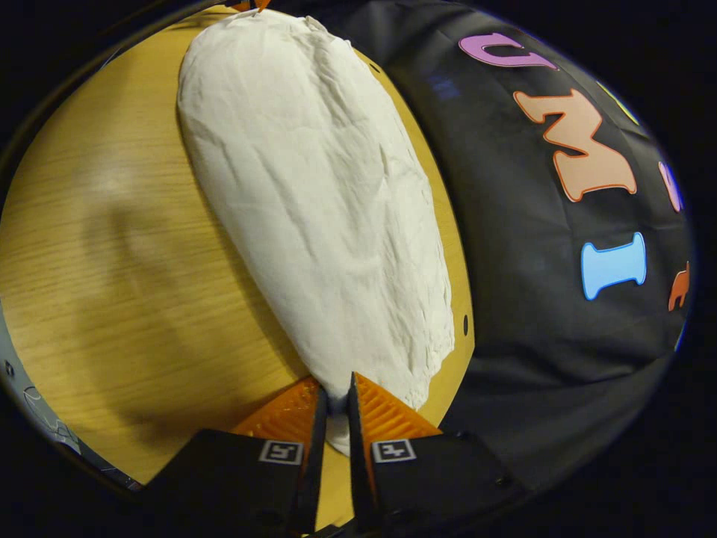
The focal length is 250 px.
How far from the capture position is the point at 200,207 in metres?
0.089

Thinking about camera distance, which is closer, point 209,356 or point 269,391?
point 209,356

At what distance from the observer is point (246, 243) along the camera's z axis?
105mm

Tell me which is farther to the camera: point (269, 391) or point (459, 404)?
point (459, 404)

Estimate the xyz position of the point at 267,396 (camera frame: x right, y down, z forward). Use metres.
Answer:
(-0.046, 0.076, 0.102)

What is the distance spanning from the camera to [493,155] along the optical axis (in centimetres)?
50.0

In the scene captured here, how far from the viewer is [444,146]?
0.573 metres

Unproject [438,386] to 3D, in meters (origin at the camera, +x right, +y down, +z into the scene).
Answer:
(0.130, 0.206, 0.319)

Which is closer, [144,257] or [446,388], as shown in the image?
[144,257]

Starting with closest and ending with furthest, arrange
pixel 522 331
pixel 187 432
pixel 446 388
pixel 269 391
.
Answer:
pixel 187 432
pixel 269 391
pixel 446 388
pixel 522 331

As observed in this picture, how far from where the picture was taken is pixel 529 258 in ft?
1.670

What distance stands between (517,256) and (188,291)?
66.5 cm

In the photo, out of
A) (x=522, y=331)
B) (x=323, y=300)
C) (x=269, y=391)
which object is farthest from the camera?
(x=522, y=331)

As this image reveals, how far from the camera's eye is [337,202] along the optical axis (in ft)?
0.512

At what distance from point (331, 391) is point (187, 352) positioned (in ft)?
0.261

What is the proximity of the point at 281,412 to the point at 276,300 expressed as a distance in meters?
0.064

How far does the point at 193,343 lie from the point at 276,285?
0.172 ft

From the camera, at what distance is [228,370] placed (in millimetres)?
89

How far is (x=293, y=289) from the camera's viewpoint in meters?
0.119

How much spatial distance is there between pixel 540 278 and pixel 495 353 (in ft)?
0.960

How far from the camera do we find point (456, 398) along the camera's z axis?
643 millimetres

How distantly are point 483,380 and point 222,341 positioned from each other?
811 mm

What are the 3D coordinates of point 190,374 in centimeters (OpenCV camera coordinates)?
(-7.1, 5.2, 7.5)
